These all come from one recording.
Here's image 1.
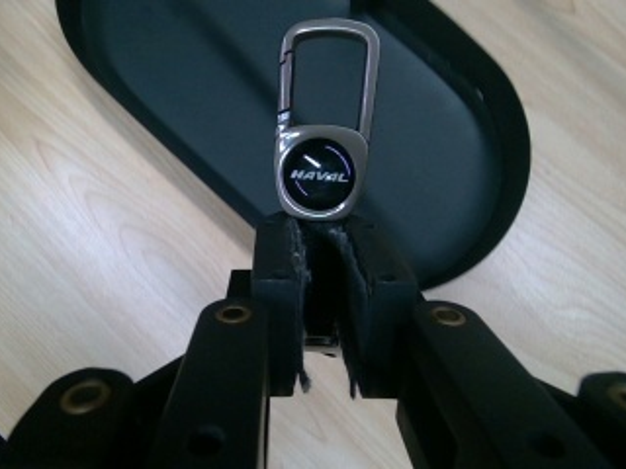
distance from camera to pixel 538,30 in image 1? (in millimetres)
around 267 mm

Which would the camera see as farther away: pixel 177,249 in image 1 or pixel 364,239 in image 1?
pixel 177,249 in image 1

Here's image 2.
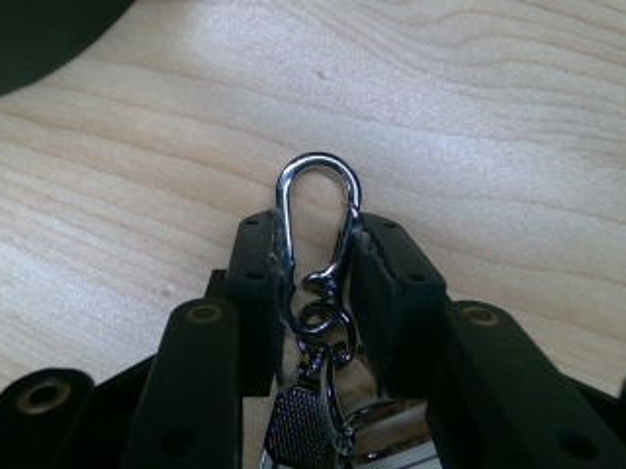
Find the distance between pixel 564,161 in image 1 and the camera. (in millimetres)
around 263 mm

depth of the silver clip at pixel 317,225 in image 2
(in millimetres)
around 108 mm

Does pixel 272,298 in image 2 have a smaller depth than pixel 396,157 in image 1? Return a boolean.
true

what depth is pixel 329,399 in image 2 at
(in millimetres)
around 88 mm

